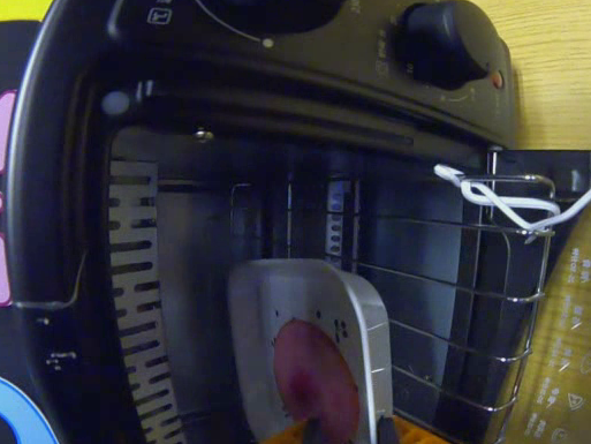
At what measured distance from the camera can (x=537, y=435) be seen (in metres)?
0.14

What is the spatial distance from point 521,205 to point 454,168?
0.110ft

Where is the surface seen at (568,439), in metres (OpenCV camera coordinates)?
(0.143, 0.130, 0.128)

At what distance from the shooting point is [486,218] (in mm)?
154

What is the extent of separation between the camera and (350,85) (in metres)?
0.10

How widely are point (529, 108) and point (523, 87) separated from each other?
16 millimetres

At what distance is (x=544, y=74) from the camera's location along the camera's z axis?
159mm

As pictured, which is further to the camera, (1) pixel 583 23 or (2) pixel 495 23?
(2) pixel 495 23

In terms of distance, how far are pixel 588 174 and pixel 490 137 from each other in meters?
0.05

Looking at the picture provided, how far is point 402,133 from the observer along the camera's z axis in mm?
129

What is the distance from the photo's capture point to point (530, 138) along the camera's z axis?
0.17 m

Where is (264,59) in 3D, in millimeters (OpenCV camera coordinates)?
(-9, -48, 90)

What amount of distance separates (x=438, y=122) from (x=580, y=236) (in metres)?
0.09

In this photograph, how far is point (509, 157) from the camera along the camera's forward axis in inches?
5.75

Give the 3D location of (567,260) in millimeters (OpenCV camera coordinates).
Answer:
(128, 17, 145)

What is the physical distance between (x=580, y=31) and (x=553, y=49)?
22mm

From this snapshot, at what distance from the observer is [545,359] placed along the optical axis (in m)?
0.15

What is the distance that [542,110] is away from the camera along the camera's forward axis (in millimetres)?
163

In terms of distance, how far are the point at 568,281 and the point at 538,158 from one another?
7.1 cm
